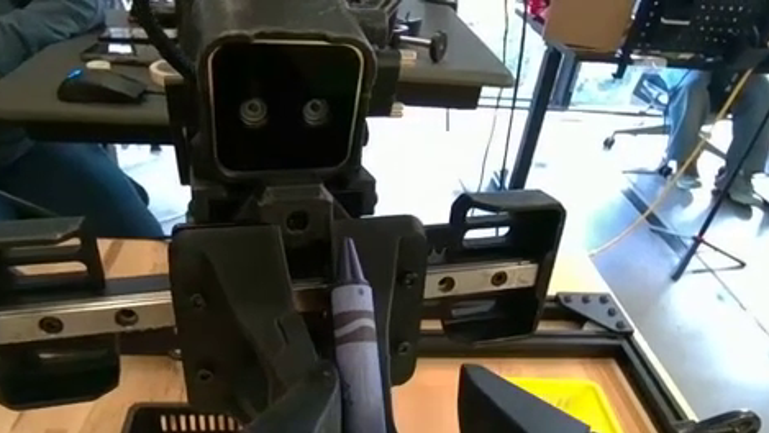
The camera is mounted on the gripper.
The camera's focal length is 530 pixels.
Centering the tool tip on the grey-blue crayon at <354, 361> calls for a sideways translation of 11 mm to the left.
